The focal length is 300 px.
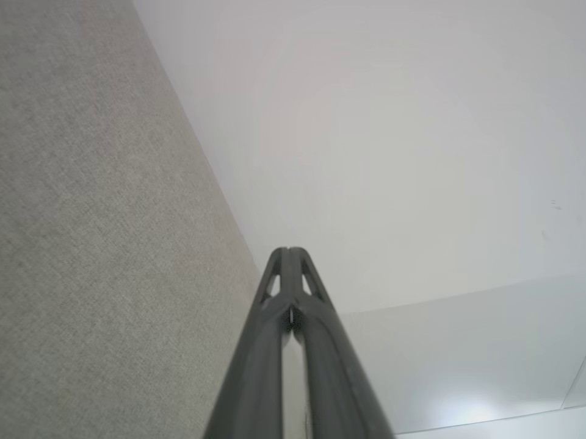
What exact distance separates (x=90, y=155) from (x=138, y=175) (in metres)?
0.046

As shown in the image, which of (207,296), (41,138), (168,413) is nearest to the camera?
(41,138)

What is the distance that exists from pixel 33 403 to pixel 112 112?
200mm

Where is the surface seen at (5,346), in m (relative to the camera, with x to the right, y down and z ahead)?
(-0.131, 0.058, 0.130)

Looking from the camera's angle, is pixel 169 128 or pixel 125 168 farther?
pixel 169 128

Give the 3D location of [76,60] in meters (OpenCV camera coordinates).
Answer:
(-0.158, -0.116, 0.206)

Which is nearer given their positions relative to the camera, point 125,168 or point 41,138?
point 41,138

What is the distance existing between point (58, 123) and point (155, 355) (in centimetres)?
17.1

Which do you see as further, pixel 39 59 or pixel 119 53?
pixel 119 53

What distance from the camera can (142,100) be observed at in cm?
28.0

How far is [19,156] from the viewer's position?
0.497 ft

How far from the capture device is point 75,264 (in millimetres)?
171

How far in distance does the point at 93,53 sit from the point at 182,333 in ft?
0.783

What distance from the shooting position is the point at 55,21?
0.637 ft

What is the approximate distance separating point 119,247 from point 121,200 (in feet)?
0.116

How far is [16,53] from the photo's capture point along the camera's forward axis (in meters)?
0.160

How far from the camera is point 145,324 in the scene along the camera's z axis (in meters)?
0.214

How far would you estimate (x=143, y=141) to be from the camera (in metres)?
0.263

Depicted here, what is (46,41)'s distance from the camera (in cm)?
18.3

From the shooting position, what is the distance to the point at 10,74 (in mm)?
154

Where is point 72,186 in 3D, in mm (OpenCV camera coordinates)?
(-136, -21, 179)

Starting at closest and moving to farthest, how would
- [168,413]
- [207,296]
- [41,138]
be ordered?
[41,138] < [168,413] < [207,296]

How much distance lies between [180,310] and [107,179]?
0.123 meters
